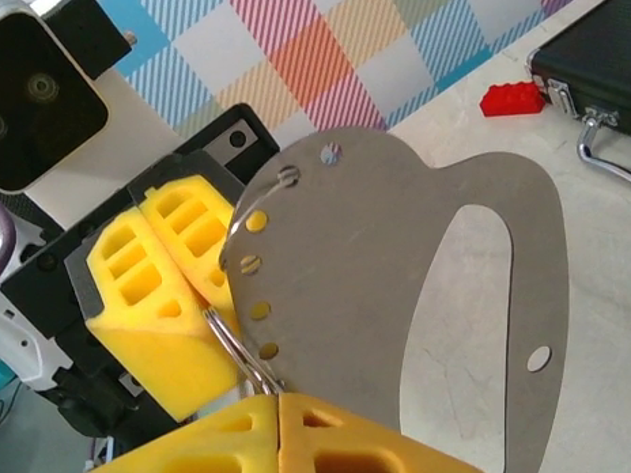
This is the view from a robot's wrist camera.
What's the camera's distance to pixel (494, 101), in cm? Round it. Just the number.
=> 61
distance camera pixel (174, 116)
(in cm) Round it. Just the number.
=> 70
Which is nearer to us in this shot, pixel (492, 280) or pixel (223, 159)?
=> pixel (223, 159)
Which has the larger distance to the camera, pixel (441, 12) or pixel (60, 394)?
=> pixel (441, 12)
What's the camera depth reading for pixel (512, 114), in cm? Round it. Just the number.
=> 60
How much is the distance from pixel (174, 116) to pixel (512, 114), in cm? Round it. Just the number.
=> 41
